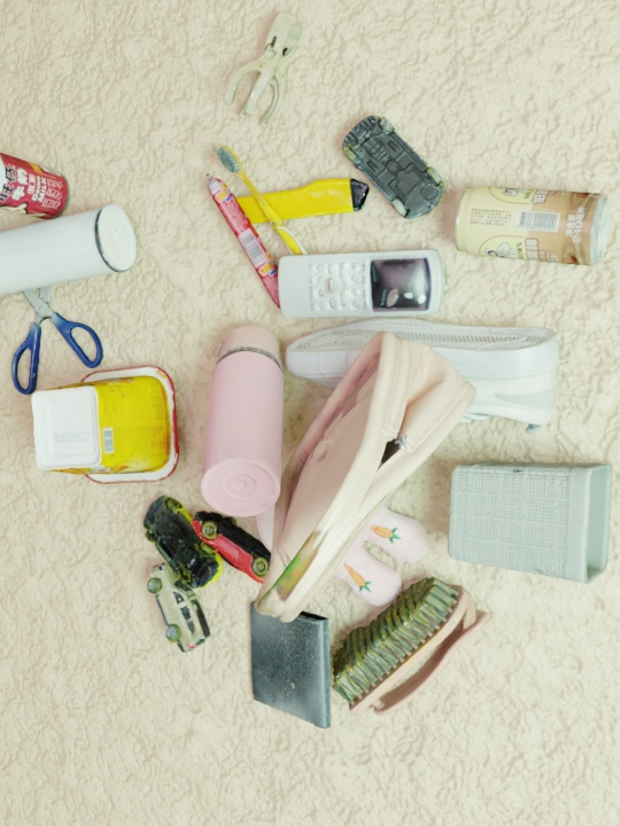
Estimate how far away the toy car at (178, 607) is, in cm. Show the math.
Opposite edges: (159, 564), (193, 649)
Real span parallel to the image plane: about 9.1 cm
Apparent span = sqrt((193 - 159)^2 + (649 - 564)^2) = 92 px
Focal length: about 1050 px
Depth = focal length * real span / apparent span = 1050 * 9.1 / 92 = 103.9 cm
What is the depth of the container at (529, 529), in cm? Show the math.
Opposite edges: (449, 522), (609, 522)
Real span parallel to the image plane: about 13.1 cm
Apparent span = 609 - 449 = 160 px
Depth = focal length * real span / apparent span = 1050 * 13.1 / 160 = 86.0 cm
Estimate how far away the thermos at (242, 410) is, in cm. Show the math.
Opposite edges: (254, 325), (238, 517)
Real span parallel to the image plane: about 17.0 cm
Apparent span = sqrt((254 - 238)^2 + (517 - 325)^2) = 193 px
Depth = focal length * real span / apparent span = 1050 * 17.0 / 193 = 92.5 cm
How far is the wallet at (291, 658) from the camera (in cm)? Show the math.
Opposite edges: (306, 612), (308, 722)
Real span parallel to the image plane: about 10.1 cm
Apparent span = sqrt((308 - 306)^2 + (722 - 612)^2) = 110 px
Depth = focal length * real span / apparent span = 1050 * 10.1 / 110 = 96.4 cm
